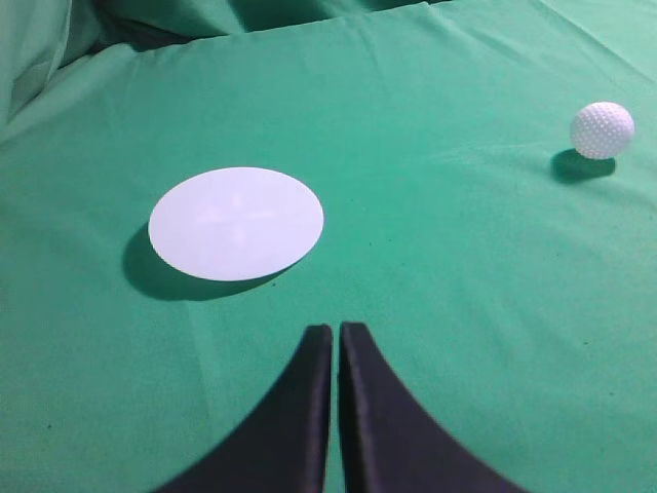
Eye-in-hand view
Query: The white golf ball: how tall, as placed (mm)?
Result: Approx. 43 mm
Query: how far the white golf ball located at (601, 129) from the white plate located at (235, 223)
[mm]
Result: Approx. 251 mm
